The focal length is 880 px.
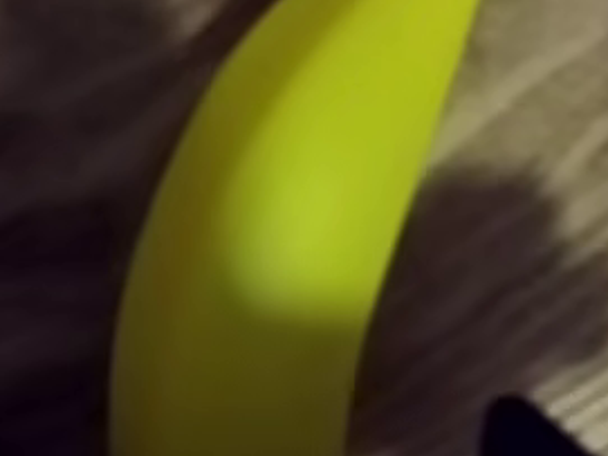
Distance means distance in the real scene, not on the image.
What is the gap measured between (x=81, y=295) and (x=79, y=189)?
0.053 feet

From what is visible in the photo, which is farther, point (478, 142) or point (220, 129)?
point (478, 142)

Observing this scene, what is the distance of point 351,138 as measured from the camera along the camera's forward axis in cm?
9.4

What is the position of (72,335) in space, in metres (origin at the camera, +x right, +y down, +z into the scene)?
(-0.035, 0.016, 0.128)

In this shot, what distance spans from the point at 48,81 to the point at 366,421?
7.4 cm

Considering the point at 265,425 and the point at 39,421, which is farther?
the point at 39,421

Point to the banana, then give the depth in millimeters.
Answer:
(268,311), 95 millimeters

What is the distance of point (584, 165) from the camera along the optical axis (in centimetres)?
13.4

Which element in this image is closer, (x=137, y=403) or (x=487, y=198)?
(x=137, y=403)

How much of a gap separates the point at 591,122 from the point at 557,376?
44 millimetres

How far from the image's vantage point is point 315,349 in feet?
0.32

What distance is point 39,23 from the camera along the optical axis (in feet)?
0.37

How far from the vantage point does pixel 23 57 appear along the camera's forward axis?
0.11 metres

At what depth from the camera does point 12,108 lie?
116mm

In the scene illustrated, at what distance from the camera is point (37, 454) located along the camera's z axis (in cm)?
13.3

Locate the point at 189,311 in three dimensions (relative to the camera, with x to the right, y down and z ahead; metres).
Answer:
(-0.012, 0.009, 0.094)

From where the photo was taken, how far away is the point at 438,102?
0.10m

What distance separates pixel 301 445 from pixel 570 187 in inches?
2.49
